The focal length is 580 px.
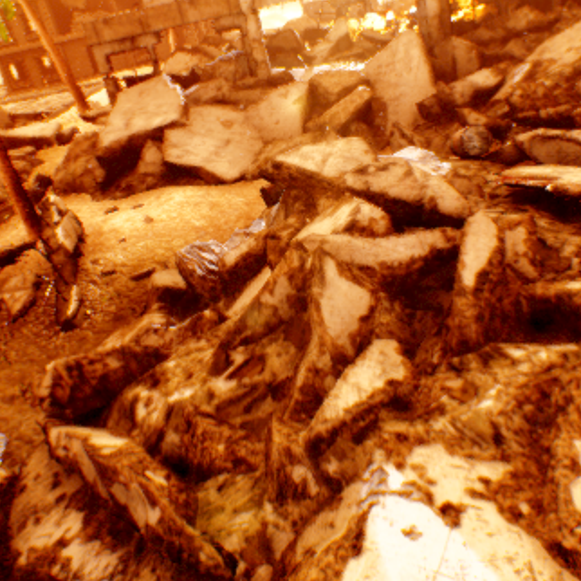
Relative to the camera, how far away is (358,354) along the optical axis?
5.79m

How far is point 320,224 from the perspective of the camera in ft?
24.5

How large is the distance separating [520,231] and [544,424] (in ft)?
8.84

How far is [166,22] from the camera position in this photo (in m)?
15.6

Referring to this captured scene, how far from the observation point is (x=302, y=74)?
54.6 ft

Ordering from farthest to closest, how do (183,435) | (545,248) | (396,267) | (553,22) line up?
(553,22) > (545,248) > (396,267) > (183,435)

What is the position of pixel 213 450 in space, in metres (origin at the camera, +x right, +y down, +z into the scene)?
(-0.62, 1.24, 4.93)

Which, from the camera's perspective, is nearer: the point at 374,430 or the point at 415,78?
the point at 374,430

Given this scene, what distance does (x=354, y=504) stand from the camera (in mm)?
4154

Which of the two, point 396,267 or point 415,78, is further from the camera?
point 415,78

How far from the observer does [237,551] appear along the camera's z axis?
14.0 ft

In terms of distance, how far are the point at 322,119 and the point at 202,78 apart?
5277mm

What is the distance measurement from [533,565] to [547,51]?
11459 mm

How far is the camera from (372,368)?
515 centimetres

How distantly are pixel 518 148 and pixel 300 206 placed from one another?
3.84 meters

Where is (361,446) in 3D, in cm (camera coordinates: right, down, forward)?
(52, 109, 449)

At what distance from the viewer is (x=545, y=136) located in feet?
28.0

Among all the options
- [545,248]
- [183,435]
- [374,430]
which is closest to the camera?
[374,430]

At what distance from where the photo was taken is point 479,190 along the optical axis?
8.33 metres

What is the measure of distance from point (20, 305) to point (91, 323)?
1.57 meters

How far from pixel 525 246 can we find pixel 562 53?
7.20m

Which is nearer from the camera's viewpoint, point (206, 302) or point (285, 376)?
point (285, 376)

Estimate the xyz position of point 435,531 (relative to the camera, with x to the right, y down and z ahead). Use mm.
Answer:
(900, 1451, 3920)
